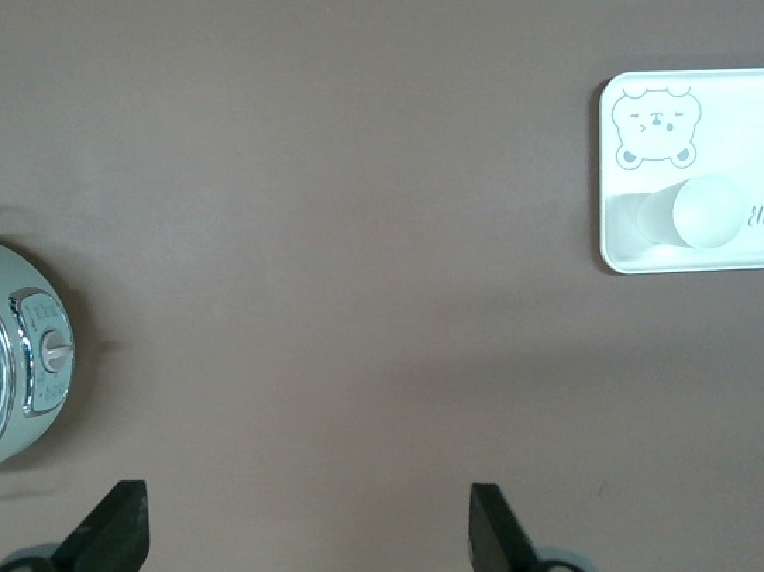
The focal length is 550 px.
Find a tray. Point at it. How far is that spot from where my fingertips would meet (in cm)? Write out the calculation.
Where the fingertips would meet: at (308, 512), depth ≈ 16.4 cm
Tray: at (735, 110), depth ≈ 61.2 cm
Forward = object depth − fingertip depth = 61.2 − 16.4 = 44.8 cm
Right of the fingertips ≈ 45.4 cm
Down from the fingertips ≈ -28.3 cm
Straight-line distance = √(forward² + right² + down²) = √(44.8² + 45.4² + (-28.3)²) = 69.8 cm
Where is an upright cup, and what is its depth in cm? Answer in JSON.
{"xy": [705, 214], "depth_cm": 52.7}
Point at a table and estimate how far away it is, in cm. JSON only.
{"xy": [310, 300], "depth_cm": 61.2}
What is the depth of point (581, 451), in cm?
64.1
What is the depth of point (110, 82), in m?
0.58
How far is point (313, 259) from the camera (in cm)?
60.8
